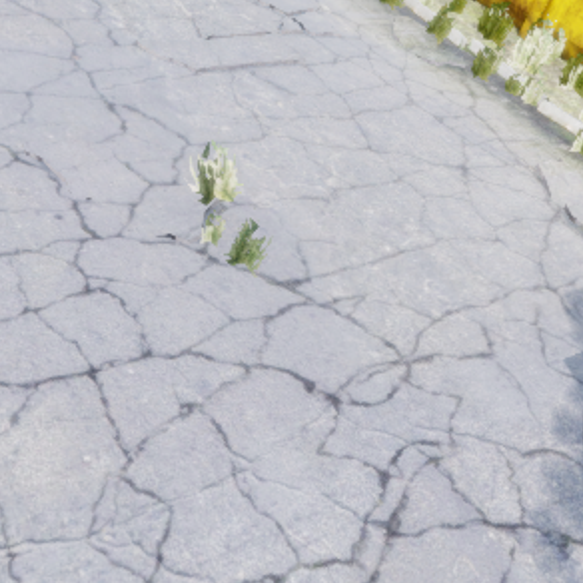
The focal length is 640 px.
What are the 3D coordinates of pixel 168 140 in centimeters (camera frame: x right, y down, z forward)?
(-99, -122, 516)

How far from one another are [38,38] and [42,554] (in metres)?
4.81

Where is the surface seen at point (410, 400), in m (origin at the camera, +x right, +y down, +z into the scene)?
(0.70, 0.65, 3.79)

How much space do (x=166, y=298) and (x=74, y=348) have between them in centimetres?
65

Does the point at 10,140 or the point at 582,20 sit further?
the point at 582,20

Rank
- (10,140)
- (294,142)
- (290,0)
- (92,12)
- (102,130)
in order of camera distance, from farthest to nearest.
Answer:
(290,0), (92,12), (294,142), (102,130), (10,140)

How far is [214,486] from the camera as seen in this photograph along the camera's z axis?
3.09 metres

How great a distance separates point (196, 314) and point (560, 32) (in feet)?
24.4

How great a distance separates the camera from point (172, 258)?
417 centimetres

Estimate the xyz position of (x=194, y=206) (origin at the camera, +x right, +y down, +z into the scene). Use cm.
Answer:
(-69, -60, 452)

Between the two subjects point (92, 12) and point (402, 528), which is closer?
point (402, 528)

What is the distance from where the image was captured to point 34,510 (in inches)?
111

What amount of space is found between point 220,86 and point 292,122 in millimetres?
791

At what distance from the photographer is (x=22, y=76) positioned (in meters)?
5.32

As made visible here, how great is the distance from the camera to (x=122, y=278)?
12.9 feet

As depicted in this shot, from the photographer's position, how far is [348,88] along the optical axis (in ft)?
21.8

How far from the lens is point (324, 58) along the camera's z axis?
7.06 m

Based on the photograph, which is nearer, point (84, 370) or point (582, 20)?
point (84, 370)

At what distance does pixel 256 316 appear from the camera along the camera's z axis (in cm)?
398

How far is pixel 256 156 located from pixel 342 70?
2.25 m

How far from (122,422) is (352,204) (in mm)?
2695

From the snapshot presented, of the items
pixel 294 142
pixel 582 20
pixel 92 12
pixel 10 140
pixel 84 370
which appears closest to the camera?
pixel 84 370

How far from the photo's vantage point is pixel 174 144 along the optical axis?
5.14 m
